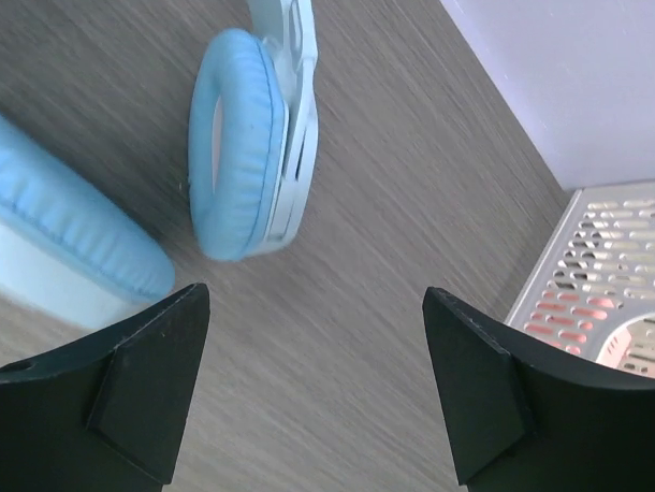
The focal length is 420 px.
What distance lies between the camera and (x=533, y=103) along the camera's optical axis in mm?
386

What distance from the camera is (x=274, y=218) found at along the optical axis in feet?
0.656

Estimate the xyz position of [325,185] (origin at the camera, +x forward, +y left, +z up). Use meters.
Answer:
(0.301, 0.001, 0.043)

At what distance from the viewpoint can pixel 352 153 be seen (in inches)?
12.26

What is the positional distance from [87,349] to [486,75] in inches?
15.32

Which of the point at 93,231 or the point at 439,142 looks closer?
the point at 93,231

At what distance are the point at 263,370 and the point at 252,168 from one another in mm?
153

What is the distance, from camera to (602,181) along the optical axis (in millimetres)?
413

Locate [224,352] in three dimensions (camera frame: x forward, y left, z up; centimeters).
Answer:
(27.0, 6.6, -6.9)

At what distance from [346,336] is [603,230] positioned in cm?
26.3

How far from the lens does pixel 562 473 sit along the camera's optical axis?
0.221ft

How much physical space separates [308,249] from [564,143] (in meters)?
0.282

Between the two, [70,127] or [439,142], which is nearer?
[70,127]

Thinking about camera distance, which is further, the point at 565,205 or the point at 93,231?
the point at 565,205

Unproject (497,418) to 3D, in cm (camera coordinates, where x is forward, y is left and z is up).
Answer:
(8.7, -3.5, -3.5)

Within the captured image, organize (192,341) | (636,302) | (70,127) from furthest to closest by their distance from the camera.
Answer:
1. (636,302)
2. (70,127)
3. (192,341)

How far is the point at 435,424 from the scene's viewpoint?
14.03 inches

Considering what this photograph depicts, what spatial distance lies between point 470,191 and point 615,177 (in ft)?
0.506

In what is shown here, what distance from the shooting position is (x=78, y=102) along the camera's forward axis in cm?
22.8

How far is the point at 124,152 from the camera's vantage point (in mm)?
239

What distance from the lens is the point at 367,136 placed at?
317mm

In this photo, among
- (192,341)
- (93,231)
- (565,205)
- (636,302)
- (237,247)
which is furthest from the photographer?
(565,205)

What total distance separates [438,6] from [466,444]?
35.2 centimetres
